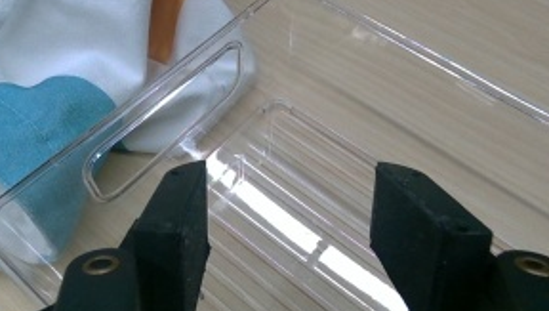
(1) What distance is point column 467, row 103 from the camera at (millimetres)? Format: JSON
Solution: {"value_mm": 263}
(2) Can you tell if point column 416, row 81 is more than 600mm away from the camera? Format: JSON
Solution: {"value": false}
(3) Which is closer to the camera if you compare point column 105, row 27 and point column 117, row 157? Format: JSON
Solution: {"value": "point column 105, row 27"}
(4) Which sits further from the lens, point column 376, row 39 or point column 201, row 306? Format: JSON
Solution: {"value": "point column 376, row 39"}
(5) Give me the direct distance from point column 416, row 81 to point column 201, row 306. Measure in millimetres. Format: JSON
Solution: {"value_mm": 190}
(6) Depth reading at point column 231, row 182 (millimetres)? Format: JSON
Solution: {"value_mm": 216}
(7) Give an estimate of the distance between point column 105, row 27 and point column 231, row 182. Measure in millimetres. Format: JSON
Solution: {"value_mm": 96}
